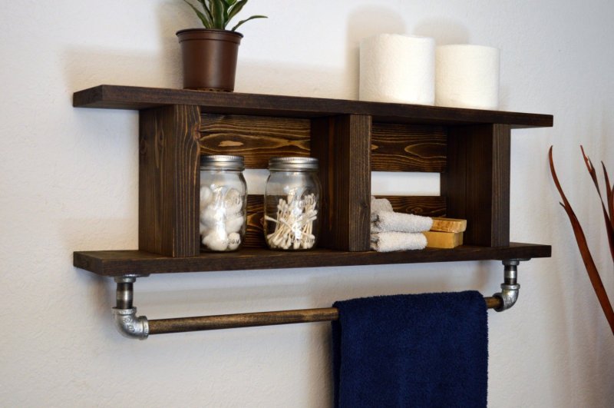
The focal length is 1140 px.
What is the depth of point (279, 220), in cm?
159.4
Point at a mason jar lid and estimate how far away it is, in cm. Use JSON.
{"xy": [293, 164], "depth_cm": 159.1}
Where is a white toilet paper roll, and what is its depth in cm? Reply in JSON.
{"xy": [397, 69], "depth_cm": 165.0}
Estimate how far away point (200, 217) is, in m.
1.535
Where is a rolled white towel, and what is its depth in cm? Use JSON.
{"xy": [399, 222], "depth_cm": 164.3}
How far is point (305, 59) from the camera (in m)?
1.696
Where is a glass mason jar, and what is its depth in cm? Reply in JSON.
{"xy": [222, 202], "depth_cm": 153.8}
